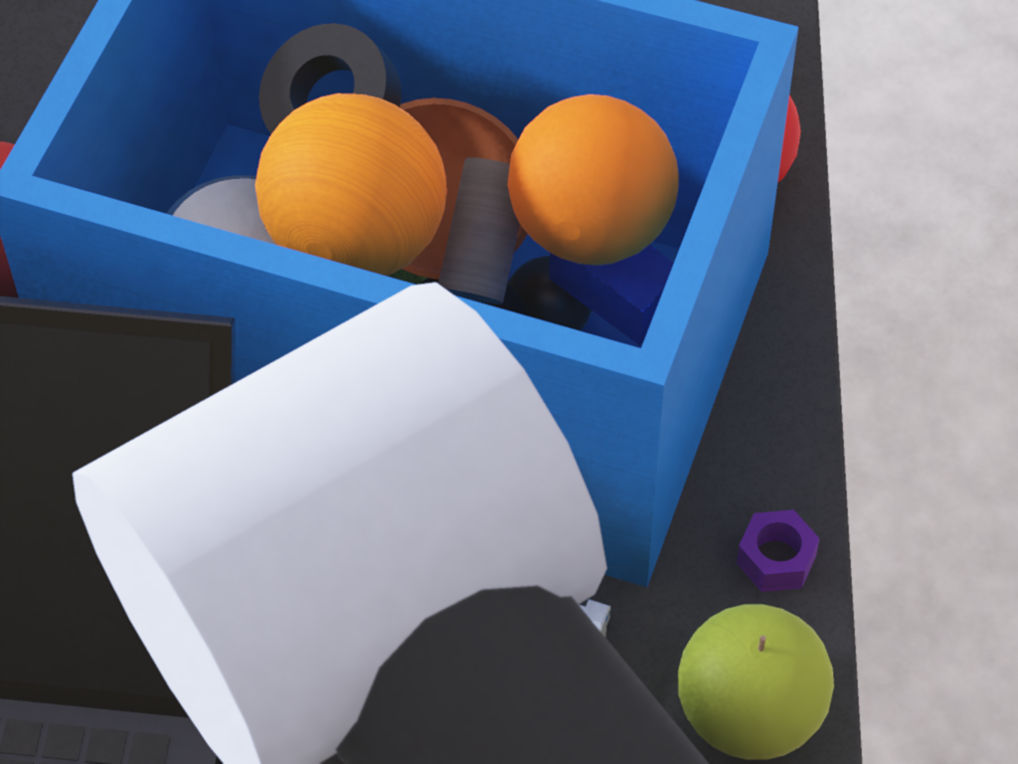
The nut at <782, 531> — depth (mm)? Number only.
1158
What distance separates the cylinder at <480, 234> from the camera (mm)? Number only.
1123
How far away does the spot at pixel <675, 665> sit from the point where this was shot (mm)? Number only.
1131
What is the distance between the camera and the spot at pixel <509, 30> (mm)? Number only.
1160
What's the camera's distance to the spot at pixel <759, 37> (mm)? Number only.
1110
